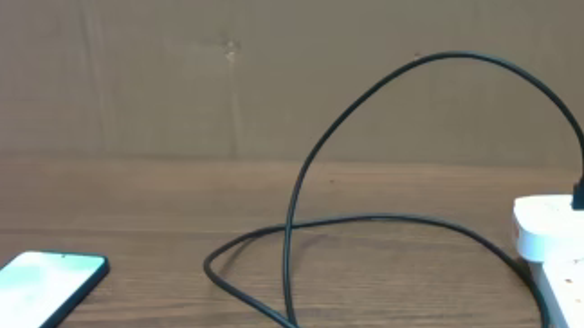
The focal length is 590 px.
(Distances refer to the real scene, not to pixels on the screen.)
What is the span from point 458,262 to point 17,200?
41.8cm

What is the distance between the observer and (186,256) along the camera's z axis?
482 millimetres

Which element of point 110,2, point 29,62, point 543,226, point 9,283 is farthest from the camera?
point 29,62

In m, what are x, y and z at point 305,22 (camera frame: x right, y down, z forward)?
(0.016, -0.141, 0.595)

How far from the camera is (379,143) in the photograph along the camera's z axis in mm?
627

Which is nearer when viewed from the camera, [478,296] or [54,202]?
[478,296]

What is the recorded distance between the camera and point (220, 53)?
62.3 centimetres

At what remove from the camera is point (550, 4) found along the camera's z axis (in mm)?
540

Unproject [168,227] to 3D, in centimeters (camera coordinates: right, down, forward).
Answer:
(-10.4, 5.6, 52.8)

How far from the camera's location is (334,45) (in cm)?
59.7

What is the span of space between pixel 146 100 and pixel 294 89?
0.16m

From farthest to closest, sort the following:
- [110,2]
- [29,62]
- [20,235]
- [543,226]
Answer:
[29,62], [110,2], [20,235], [543,226]

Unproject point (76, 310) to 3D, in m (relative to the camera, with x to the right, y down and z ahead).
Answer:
(-0.147, 0.102, 0.428)

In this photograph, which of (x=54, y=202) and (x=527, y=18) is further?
(x=54, y=202)

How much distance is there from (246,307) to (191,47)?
312 mm

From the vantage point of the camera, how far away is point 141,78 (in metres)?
0.65

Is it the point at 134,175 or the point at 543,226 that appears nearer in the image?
the point at 543,226

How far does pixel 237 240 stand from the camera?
0.49 m

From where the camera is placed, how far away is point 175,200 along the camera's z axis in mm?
576

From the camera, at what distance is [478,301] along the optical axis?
400mm

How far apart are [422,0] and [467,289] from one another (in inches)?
11.53

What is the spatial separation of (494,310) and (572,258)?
0.216 ft

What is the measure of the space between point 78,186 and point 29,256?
146 mm
